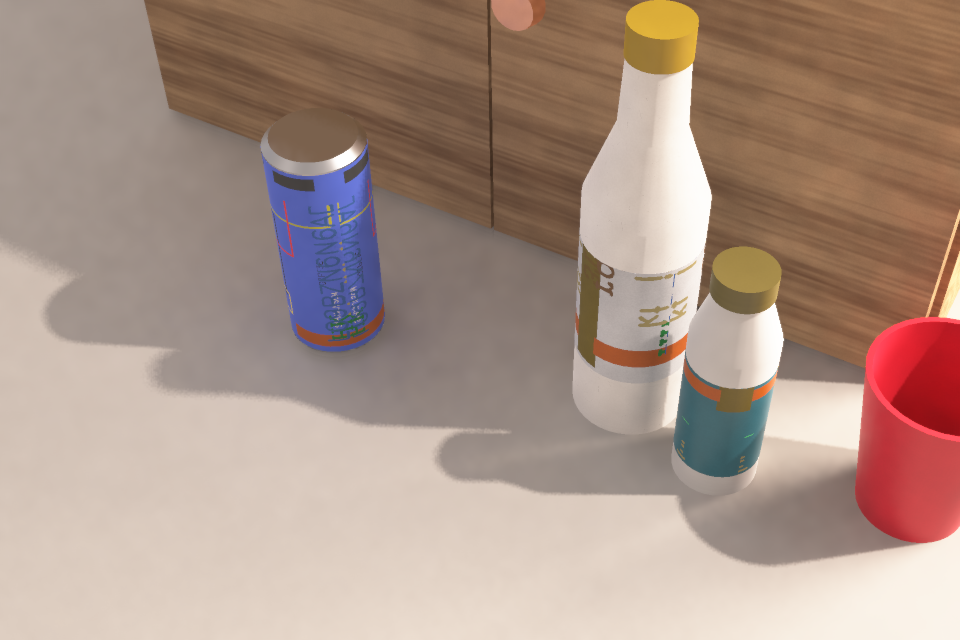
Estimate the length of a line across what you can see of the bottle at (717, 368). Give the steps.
Physical size ≈ 4.2 cm
Edge pixels: (683, 364), (775, 377)
Apparent size = √((775 - 683)² + (377 - 364)²) = 93 px
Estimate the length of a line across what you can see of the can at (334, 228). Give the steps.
Physical size ≈ 5.2 cm
Edge pixels: (276, 237), (375, 223)
Apparent size = √((375 - 276)² + (237 - 223)²) = 100 px
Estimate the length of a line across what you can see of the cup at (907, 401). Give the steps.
Physical size ≈ 10.8 cm
Edge pixels: (907, 320), (907, 541)
Apparent size = 541 - 320 = 221 px
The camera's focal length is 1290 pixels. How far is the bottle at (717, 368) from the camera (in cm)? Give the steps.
Depth = focal length × physical size / apparent size = 1290 × 4.2 / 93 = 58.3 cm
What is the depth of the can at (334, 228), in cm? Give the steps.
Depth = focal length × physical size / apparent size = 1290 × 5.2 / 100 = 67.1 cm
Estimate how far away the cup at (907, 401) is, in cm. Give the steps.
Depth = focal length × physical size / apparent size = 1290 × 10.8 / 221 = 63.0 cm
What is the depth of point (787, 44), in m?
0.601
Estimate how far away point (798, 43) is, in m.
0.598
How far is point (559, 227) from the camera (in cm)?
75.8
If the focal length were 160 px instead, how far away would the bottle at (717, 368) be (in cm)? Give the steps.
Depth = focal length × physical size / apparent size = 160 × 4.2 / 93 = 7.2 cm
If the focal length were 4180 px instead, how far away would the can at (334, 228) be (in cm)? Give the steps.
Depth = focal length × physical size / apparent size = 4180 × 5.2 / 100 = 217.4 cm
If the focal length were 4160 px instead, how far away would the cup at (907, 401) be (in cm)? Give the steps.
Depth = focal length × physical size / apparent size = 4160 × 10.8 / 221 = 203.3 cm
